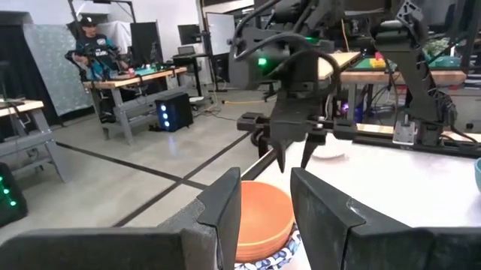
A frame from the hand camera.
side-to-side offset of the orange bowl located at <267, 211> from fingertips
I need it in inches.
1.2 inches right

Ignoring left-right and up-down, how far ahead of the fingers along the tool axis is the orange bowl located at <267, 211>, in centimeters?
24.5 centimeters

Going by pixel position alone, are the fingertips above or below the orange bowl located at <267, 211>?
above

